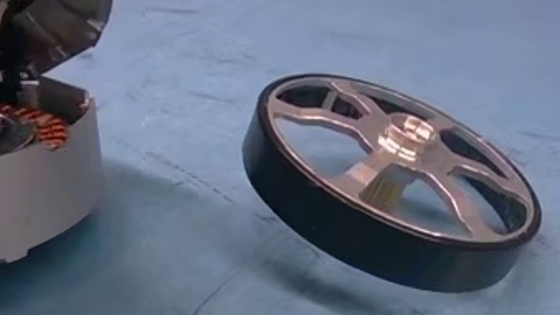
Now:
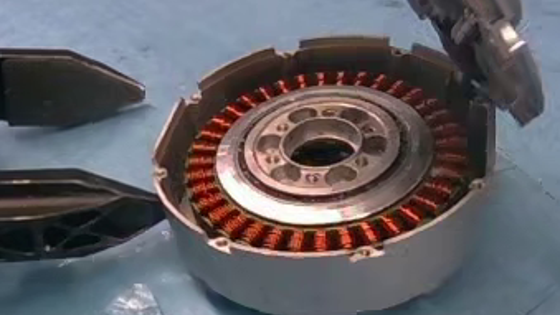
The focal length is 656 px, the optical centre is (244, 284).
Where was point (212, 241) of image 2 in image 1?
moved
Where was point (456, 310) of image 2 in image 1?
[142, 302]
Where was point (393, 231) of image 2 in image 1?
moved
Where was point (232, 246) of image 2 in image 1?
moved
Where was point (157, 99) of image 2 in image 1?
out of view
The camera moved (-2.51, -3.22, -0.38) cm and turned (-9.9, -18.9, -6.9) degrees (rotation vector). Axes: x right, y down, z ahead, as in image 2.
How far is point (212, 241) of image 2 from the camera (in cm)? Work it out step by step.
In image 1: it moved, so can't triangulate
Depth by eye: about 16.5 cm
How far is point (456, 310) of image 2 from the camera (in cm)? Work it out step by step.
In image 1: (142, 302)
Lens distortion: small
With the camera's turn undone = (142, 302) rotated by (9.9, 18.9, 6.9) degrees = (366, 188)
Shift in y = 188 - 310 = -122 px
Pixels from centre = 188 - 284 = -96 px
Depth = (focal length * move down - pixels from centre * move ahead) / shift = (656 * (-3.22) - (-96) * (-0.38)) / (-122) = (-2112.32 - 36.48) / (-122) = -2148.8 / (-122) = 17.6 cm
